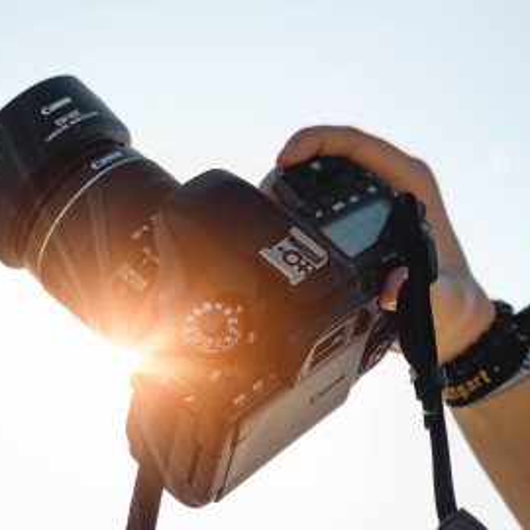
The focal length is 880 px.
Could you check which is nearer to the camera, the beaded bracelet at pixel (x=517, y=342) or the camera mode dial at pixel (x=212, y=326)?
The camera mode dial
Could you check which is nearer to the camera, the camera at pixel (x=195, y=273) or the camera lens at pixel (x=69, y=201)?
The camera
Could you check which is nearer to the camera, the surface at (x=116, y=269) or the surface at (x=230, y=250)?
The surface at (x=230, y=250)
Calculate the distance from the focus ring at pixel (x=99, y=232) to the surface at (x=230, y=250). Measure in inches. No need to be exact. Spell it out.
Four inches
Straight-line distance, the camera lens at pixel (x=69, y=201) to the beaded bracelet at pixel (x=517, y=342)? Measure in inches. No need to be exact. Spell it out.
Nine inches
